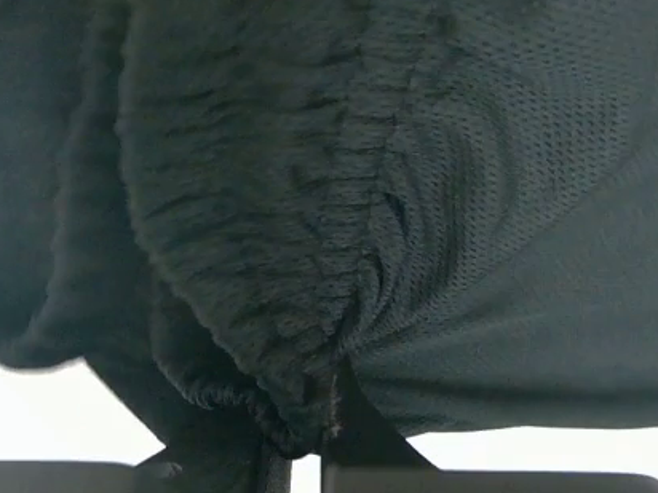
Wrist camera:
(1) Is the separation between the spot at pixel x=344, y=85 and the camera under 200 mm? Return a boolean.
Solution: true
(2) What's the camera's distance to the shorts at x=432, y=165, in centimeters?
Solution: Estimated at 12.8 cm.
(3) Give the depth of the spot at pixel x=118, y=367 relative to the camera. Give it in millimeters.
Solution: Somewhere near 117 mm.
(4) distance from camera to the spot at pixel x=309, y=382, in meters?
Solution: About 0.110 m.
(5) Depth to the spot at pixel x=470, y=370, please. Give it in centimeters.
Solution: The depth is 15.5 cm.
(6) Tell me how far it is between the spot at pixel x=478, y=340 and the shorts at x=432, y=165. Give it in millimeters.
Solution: About 49 mm apart.
